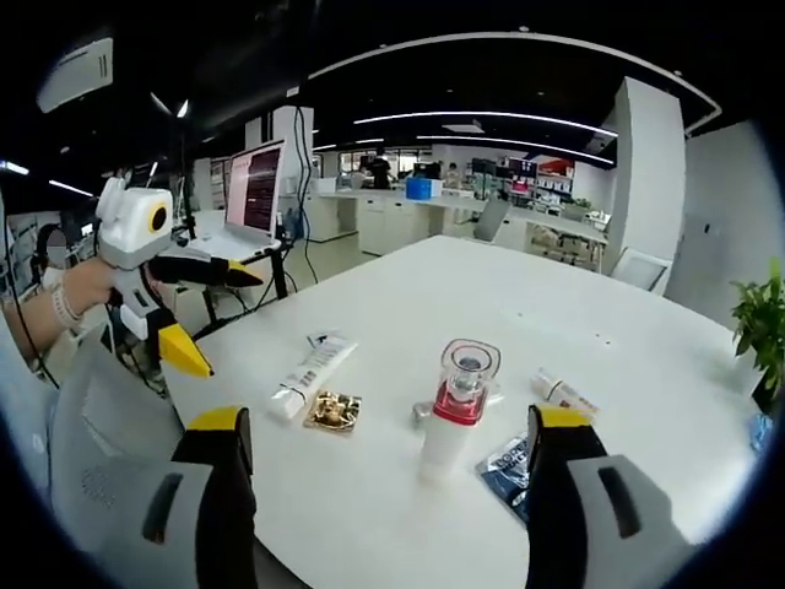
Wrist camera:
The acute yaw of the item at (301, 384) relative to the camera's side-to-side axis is 71°.
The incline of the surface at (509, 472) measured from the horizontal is 3°.
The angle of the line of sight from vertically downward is 64°.
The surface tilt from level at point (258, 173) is 79°.
